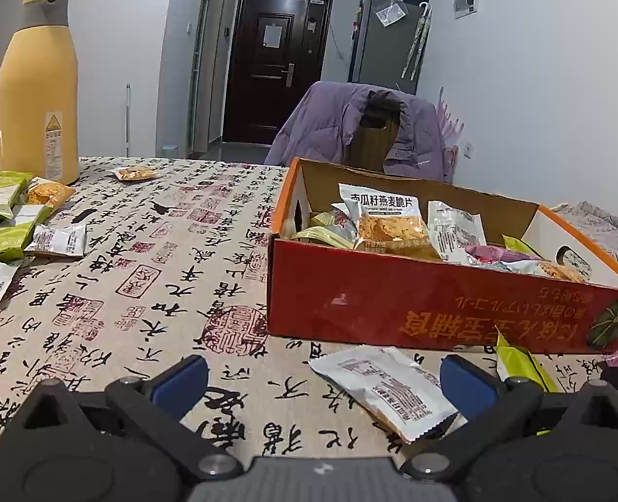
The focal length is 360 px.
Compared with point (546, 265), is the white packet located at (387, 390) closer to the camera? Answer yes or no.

Yes

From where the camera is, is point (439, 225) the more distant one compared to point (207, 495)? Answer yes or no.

Yes

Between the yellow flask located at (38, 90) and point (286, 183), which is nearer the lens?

point (286, 183)

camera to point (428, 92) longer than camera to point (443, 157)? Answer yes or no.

Yes

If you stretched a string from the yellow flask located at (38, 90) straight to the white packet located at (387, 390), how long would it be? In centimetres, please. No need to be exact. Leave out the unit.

53

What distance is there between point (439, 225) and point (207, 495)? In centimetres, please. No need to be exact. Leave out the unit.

39

